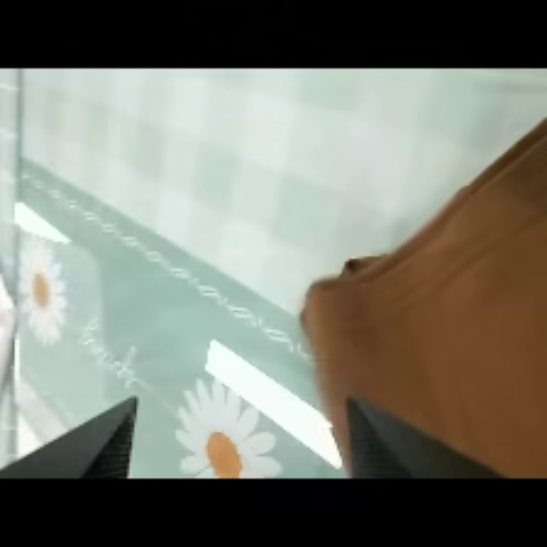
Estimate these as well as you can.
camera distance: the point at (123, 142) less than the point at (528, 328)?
No
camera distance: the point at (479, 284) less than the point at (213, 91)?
Yes
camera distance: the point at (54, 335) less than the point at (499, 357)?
No
